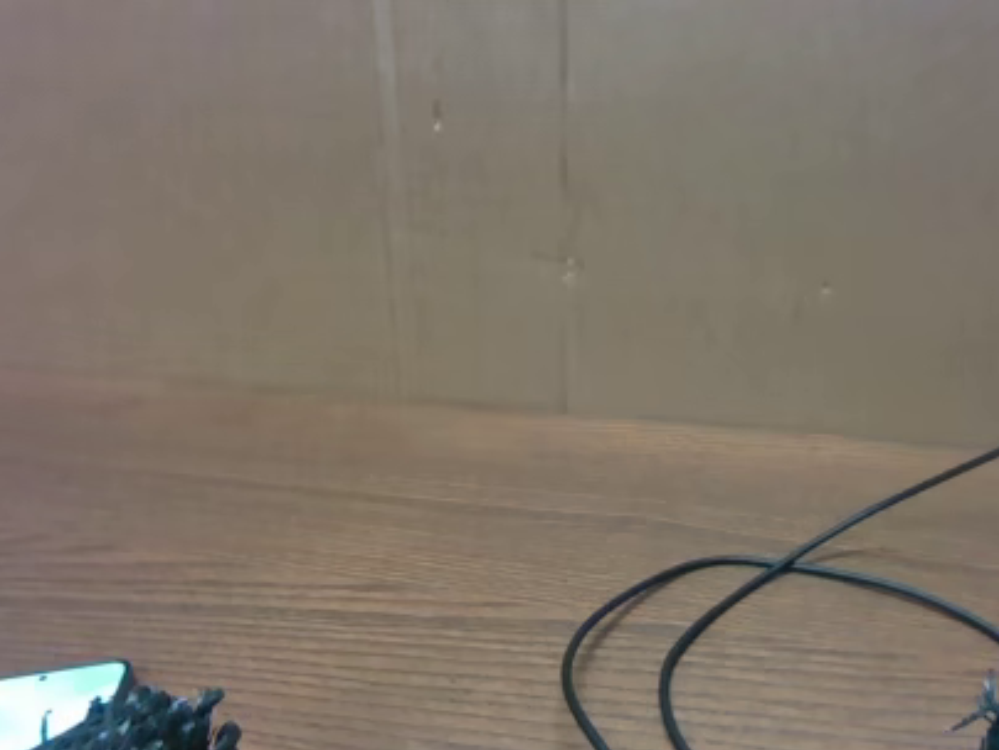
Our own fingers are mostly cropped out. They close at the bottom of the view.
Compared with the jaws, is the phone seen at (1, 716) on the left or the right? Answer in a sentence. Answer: The answer is left.
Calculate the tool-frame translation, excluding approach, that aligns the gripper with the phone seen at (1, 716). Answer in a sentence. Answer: It's 260 mm left and 180 mm down in the gripper's frame.
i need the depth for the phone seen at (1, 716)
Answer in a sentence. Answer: I'd estimate 343 mm.
